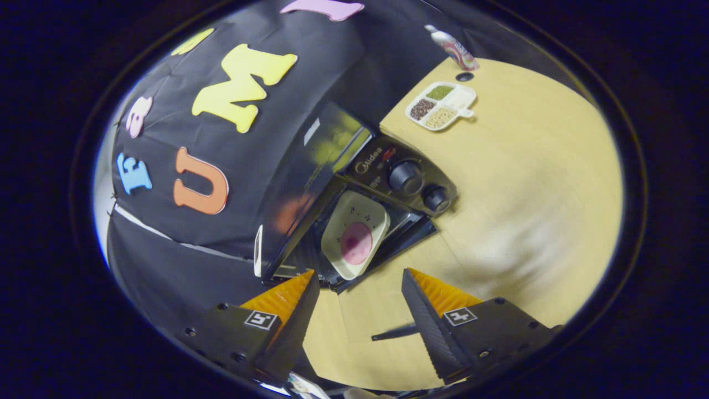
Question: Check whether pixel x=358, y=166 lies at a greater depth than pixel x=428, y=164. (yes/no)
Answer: no

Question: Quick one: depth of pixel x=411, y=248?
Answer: Depth: 11.3 inches.

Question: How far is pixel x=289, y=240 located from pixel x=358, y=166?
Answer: Roughly 5.1 inches in a straight line.

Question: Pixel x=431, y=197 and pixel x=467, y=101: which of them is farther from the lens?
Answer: It's pixel x=467, y=101.

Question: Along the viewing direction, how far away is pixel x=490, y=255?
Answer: About 7.0 inches from the camera.

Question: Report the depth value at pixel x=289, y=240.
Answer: Somewhere near 7.9 inches.

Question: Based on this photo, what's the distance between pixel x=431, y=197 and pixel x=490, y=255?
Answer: My estimate is 5.1 inches.

